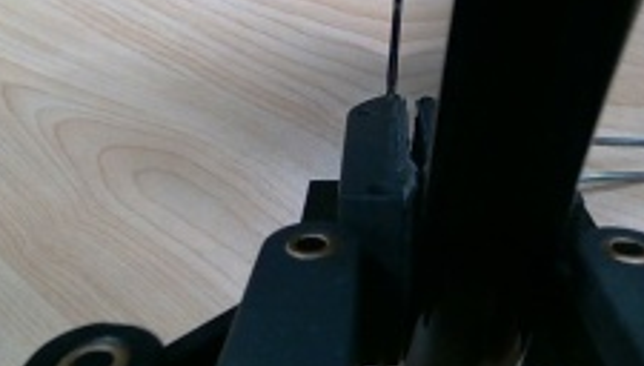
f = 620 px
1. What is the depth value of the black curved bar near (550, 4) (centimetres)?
4.8 centimetres.
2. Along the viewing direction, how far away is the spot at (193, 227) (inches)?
7.7 inches.
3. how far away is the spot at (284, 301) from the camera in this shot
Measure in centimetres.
6.6 centimetres.
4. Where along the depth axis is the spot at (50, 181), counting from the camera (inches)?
8.8 inches.
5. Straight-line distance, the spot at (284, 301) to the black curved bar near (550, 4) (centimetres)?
3.9 centimetres.
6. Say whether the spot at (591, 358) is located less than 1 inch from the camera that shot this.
No.
